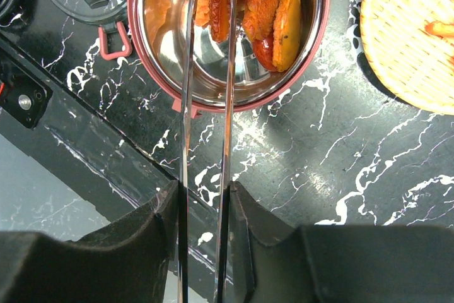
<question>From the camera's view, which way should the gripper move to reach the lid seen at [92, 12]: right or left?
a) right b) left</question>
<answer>b</answer>
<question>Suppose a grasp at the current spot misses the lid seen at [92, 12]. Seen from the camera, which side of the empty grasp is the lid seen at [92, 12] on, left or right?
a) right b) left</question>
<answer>b</answer>
